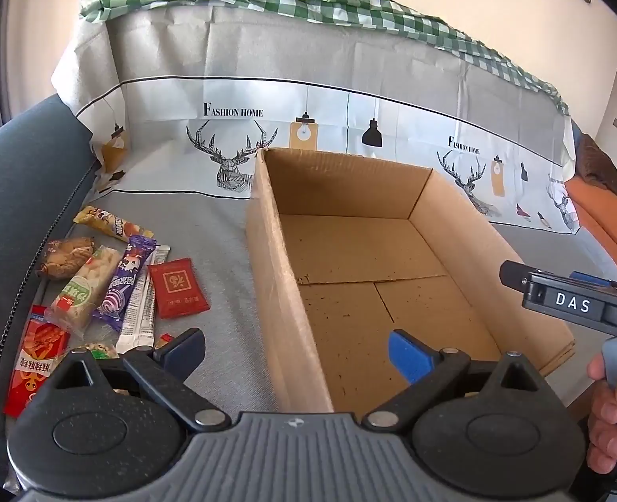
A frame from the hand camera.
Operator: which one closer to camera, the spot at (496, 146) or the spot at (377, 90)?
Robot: spot at (377, 90)
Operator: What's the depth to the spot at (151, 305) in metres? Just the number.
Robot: 0.284
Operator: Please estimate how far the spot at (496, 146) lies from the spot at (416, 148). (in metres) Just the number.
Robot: 0.324
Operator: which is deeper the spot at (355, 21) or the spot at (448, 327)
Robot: spot at (355, 21)
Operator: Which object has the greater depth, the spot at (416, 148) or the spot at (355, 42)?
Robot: spot at (416, 148)
